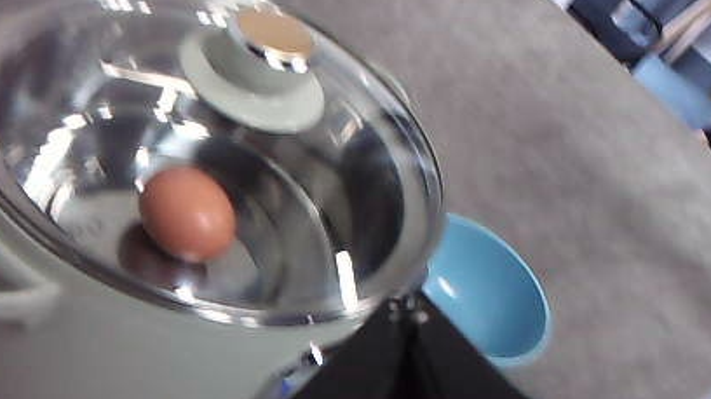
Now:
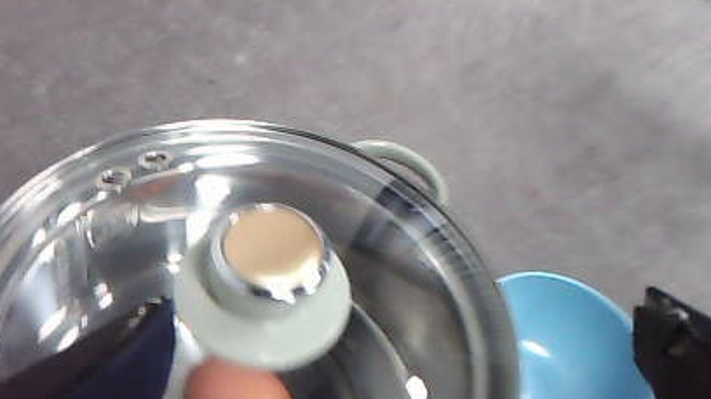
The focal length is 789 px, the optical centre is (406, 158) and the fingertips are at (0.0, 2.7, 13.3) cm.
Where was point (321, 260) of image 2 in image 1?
[309, 58]
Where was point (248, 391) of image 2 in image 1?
[201, 197]
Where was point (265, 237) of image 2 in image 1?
[270, 27]
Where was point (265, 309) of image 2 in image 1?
[255, 74]
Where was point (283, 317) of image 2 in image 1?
[264, 96]
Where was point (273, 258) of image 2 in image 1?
[272, 40]
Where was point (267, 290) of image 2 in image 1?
[263, 53]
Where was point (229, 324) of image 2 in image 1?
[221, 85]
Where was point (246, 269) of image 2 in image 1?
[250, 37]
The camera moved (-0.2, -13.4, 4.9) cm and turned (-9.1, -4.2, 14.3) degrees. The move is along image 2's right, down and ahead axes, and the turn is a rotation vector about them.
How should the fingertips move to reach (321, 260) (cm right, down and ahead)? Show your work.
Match in image 1: (309, 58)
Lens distortion: small
Without the rotation = (309, 58) rotated by (9.1, 4.2, -14.3) degrees = (327, -50)
Shift in y = -50 - 260 = -310 px
Pixels from centre = -50 - 158 = -208 px
Depth = (focal length × move down - pixels from centre × move ahead) / shift = (789 × (-13.4) - (-208) × 4.9) / (-310) = (-10572.6 - (-1019.2)) / (-310) = -9553.4 / (-310) = 30.8 cm
Right of the camera = (x - centre x) × depth / focal length = (321 - 406) × 30.8 / 789 = -3.3 cm
Down from the camera = (y - centre y) × depth / focal length = (260 - 158) × 30.8 / 789 = 4.0 cm
Offset = (right, down, depth) - fingertips = (-3.3, 4.0, 30.8) - (0.0, 2.7, 13.3) = (-3.3, 1.3, 17.5) cm
Is that point where the fingertips would close? no
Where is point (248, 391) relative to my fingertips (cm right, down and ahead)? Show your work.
Match in image 1: (201, 197)
Lens distortion: small
Without the rotation = (201, 197) rotated by (9.1, 4.2, -14.3) degrees = (261, 115)
Shift in y = 115 - 391 = -276 px
Pixels from centre = 115 - 158 = -43 px
Depth = (focal length × move down - pixels from centre × move ahead) / shift = (789 × (-13.4) - (-43) × 4.9) / (-276) = (-10572.6 - (-210.7)) / (-276) = -10361.9 / (-276) = 37.5 cm
Right of the camera = (x - centre x) × depth / focal length = (248 - 406) × 37.5 / 789 = -7.5 cm
Down from the camera = (y - centre y) × depth / focal length = (391 - 158) × 37.5 / 789 = 11.1 cm
Offset = (right, down, depth) - fingertips = (-7.5, 11.1, 37.5) - (0.0, 2.7, 13.3) = (-7.5, 8.4, 24.2) cm
Is that point where the fingertips would close? no
